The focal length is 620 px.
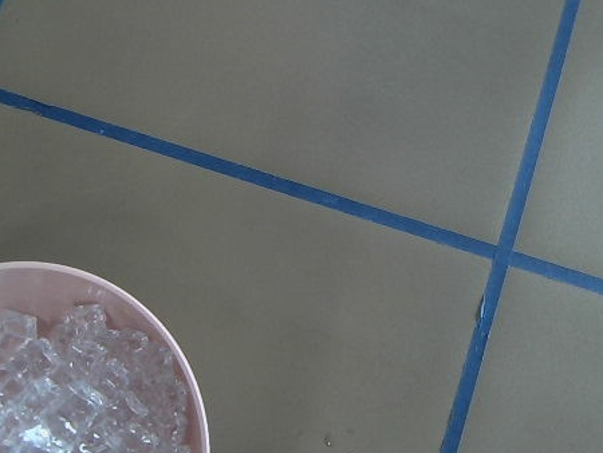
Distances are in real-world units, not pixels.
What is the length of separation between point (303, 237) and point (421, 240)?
80 millimetres

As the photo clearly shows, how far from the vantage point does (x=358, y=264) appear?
419 mm

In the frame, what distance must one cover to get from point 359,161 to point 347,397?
0.517 feet

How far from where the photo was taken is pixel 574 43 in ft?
1.44

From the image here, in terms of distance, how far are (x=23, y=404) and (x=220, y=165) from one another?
0.19m

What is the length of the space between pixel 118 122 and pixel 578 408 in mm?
363

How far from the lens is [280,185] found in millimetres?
428

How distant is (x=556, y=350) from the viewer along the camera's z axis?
0.41 metres

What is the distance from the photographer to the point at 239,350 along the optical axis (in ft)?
1.35

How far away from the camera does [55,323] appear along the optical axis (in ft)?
1.25

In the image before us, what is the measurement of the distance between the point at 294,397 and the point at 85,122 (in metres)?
0.24

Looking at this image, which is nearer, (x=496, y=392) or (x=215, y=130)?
(x=496, y=392)

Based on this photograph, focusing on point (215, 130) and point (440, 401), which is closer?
point (440, 401)

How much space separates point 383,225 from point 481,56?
0.14m

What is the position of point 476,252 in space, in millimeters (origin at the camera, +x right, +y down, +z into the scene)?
(118, 17, 418)

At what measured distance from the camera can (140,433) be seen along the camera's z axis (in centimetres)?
36.9

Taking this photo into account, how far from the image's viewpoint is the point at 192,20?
447 millimetres

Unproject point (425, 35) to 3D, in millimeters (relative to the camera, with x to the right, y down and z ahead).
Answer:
(89, -138, 441)

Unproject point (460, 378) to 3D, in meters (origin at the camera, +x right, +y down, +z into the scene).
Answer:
(0.103, 0.098, 0.407)

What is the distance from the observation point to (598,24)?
0.44 metres

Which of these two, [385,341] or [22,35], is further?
[22,35]
